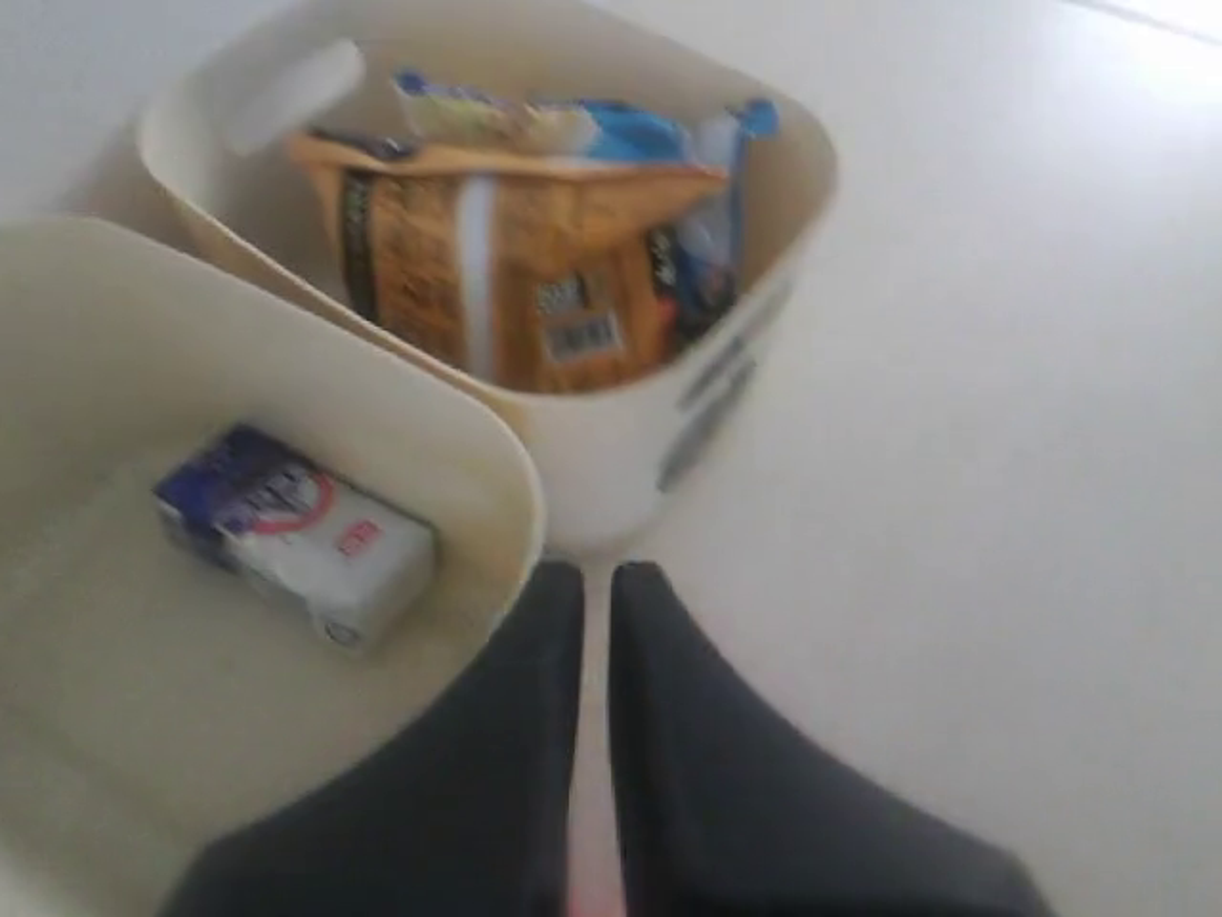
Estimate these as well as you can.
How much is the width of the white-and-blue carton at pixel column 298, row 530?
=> 5.1 centimeters
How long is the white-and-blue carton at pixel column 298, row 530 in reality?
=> 10.9 centimeters
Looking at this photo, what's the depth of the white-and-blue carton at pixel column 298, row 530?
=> 36.5 centimeters
